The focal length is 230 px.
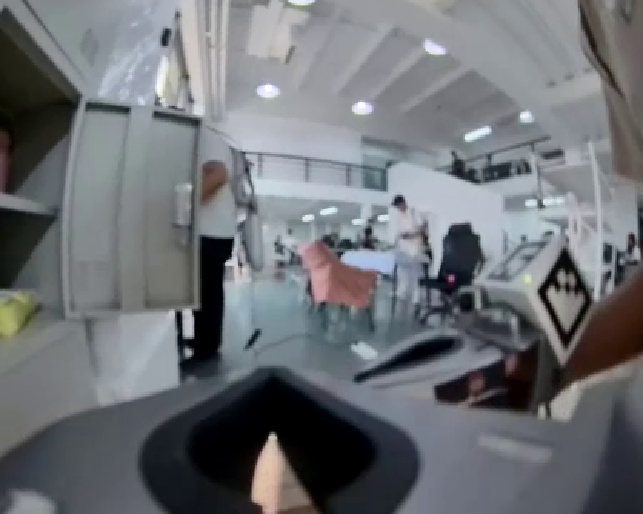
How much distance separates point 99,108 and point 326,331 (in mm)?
2326

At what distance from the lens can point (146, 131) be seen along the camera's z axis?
1.076 ft

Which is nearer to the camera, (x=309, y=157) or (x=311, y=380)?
(x=311, y=380)

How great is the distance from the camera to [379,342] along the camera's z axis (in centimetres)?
210.6

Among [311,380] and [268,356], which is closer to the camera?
[311,380]

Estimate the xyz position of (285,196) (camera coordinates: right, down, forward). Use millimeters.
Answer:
(-884, -1549, 5711)

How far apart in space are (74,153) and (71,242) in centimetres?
16.4

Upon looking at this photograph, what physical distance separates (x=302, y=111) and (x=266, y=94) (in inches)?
45.24

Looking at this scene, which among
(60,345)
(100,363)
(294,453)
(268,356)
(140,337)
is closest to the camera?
(294,453)

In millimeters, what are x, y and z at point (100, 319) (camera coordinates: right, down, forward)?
(-438, 132, 328)

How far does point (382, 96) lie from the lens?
17.732 feet

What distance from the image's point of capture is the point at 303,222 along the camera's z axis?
5.89 meters

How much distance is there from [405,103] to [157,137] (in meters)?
7.14

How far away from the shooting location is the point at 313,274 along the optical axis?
2.30 m

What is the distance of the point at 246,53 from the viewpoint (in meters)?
3.66

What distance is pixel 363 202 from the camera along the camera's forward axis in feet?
21.21

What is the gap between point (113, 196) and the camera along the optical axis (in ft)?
0.99

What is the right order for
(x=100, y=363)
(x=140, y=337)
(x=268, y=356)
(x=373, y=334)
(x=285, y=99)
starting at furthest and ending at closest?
(x=285, y=99)
(x=373, y=334)
(x=268, y=356)
(x=140, y=337)
(x=100, y=363)

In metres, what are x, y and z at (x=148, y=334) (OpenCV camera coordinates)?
(-0.491, 0.233, 0.533)

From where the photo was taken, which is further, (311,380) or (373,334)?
(373,334)

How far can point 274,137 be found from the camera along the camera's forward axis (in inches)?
222.55

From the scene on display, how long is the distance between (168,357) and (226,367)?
2.907 feet

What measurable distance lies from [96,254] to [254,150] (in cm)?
599.1
